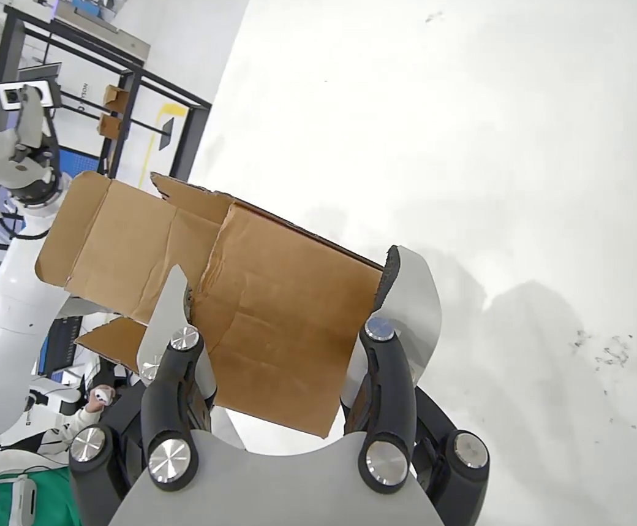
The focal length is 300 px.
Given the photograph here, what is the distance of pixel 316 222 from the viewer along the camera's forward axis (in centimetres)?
30.6

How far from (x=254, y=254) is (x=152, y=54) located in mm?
4649

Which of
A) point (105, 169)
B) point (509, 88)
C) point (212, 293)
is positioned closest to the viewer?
point (212, 293)

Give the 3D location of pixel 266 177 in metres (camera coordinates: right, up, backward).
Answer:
(-0.075, 0.107, -0.377)

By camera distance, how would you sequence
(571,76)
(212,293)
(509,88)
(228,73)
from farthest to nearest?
(228,73) → (509,88) → (571,76) → (212,293)

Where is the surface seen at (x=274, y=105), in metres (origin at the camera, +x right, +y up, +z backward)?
(-0.065, 0.207, -0.385)

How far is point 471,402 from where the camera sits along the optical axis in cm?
19.1

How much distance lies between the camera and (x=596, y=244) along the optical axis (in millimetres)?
161

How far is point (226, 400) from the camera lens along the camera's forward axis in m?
0.12

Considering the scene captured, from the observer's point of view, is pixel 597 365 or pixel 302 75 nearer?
pixel 597 365

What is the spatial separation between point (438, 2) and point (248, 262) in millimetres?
280

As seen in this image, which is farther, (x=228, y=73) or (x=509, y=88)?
(x=228, y=73)

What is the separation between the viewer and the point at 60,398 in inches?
69.75

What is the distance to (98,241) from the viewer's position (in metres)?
0.12

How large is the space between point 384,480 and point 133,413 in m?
0.07

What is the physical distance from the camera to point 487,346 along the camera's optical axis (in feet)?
0.62

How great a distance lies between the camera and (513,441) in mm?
173

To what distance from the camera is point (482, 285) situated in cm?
19.7

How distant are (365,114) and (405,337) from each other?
24.7 cm

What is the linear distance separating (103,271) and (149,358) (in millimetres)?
63

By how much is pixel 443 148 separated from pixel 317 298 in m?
0.17

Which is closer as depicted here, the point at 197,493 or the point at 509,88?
the point at 197,493

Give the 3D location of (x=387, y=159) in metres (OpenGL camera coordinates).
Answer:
(0.055, 0.087, -0.257)
